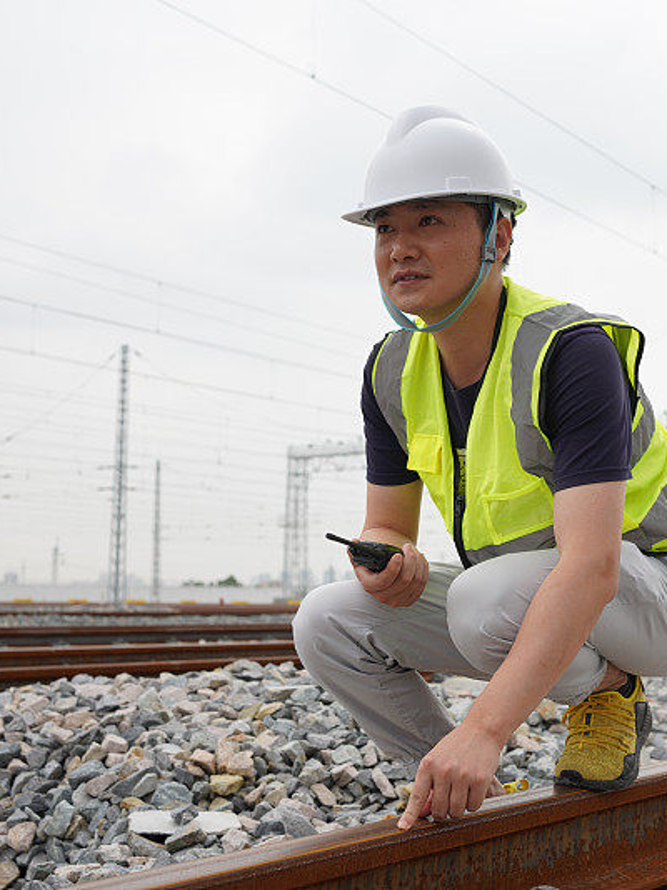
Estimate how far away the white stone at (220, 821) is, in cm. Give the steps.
Opposite edges: (195, 822), (240, 822)
Real span ~ 13.3 cm
Span in the image = 240 - 195 = 45 px
Focal length ~ 1000 px
Depth = focal length * real span / span in the image = 1000 * 13.3 / 45 = 295.6 cm
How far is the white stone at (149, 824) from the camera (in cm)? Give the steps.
Opposite edges: (127, 825), (177, 825)
Real span ~ 15.2 cm
Span in the image = 177 - 127 = 50 px
Depth = focal length * real span / span in the image = 1000 * 15.2 / 50 = 304.0 cm
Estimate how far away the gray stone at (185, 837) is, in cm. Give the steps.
Opposite edges: (166, 849), (202, 829)
Real span ~ 11.7 cm
Span in the image = sqrt((202 - 166)**2 + (849 - 829)**2) = 41 px
Depth = focal length * real span / span in the image = 1000 * 11.7 / 41 = 285.4 cm
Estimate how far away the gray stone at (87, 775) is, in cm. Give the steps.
Opposite edges: (67, 782), (102, 763)
Real span ~ 14.1 cm
Span in the image = sqrt((102 - 67)**2 + (782 - 763)**2) = 40 px
Depth = focal length * real span / span in the image = 1000 * 14.1 / 40 = 352.5 cm
